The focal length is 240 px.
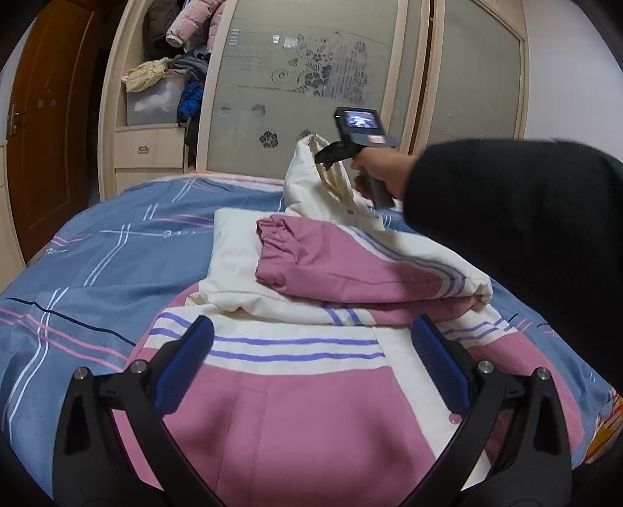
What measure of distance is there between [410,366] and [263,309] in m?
0.17

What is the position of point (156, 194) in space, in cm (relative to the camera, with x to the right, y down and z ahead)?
(-41.1, -14.1, 52.5)

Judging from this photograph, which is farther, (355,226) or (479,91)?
(479,91)

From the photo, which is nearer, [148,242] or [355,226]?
[148,242]

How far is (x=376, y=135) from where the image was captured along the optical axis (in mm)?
334

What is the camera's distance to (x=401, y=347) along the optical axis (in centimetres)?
25.2

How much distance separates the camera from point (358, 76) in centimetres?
83.7

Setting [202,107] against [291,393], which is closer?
[291,393]

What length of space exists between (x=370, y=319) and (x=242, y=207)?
0.42 m

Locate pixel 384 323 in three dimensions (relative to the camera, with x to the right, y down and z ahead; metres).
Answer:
(0.089, 0.093, 0.279)

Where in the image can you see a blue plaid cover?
(97,254)

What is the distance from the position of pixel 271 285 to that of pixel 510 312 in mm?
443

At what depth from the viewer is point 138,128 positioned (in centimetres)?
82.8

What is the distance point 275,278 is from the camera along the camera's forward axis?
0.26 metres

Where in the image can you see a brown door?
(43, 129)

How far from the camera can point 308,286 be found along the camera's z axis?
26.4 centimetres

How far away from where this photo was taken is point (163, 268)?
285 millimetres

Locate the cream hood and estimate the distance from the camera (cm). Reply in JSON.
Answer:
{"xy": [315, 183], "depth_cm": 51.8}

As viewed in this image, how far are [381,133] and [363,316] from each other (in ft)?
0.90

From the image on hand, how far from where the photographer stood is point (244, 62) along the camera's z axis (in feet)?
2.45
